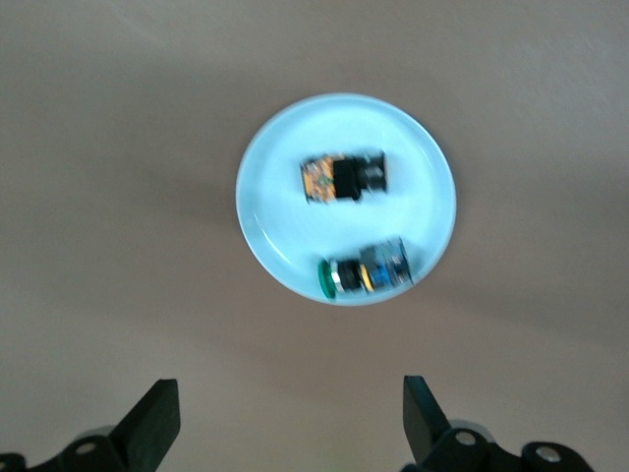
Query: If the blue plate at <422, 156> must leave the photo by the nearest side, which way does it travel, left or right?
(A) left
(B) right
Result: (B) right
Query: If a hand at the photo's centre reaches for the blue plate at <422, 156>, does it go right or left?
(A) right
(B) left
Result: (A) right
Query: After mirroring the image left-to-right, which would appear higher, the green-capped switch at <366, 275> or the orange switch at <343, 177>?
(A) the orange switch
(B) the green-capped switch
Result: (A) the orange switch
